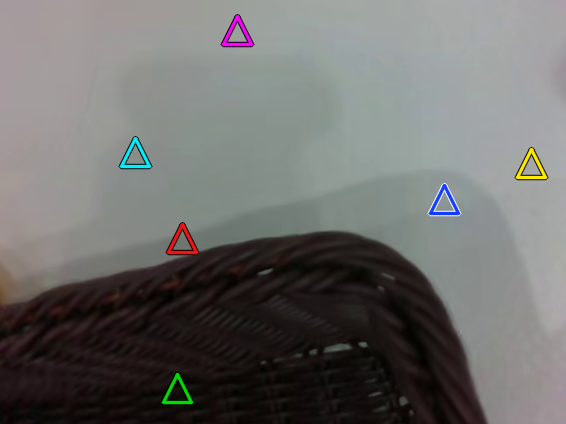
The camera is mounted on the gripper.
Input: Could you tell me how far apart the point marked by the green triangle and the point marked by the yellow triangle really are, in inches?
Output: 7.8 in
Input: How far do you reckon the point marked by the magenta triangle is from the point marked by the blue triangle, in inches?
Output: 5.3 in
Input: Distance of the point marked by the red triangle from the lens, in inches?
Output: 12.6 in
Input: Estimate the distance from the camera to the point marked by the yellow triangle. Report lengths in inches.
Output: 10.9 in
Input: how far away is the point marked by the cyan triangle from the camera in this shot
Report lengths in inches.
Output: 12.9 in
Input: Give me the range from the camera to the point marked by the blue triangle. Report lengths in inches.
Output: 11.3 in
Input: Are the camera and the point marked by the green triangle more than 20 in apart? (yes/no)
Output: No
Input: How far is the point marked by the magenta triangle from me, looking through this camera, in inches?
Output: 12.5 in
